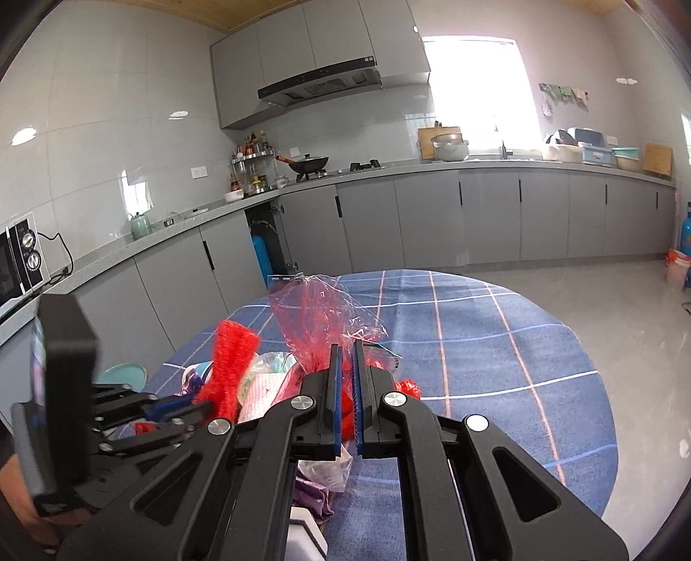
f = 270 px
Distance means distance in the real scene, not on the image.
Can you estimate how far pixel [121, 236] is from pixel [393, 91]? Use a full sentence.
The estimated distance from pixel [121, 236] to pixel [393, 91] is 2.25 m.
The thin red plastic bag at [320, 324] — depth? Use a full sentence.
The distance from the camera to the thin red plastic bag at [320, 324] is 0.13 m.
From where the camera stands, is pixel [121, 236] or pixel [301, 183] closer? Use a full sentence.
Of the two, pixel [121, 236] and pixel [301, 183], the one nearest the camera is pixel [121, 236].
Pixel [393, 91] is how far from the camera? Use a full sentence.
From the lens, pixel [393, 91] is about 1.77 m away.
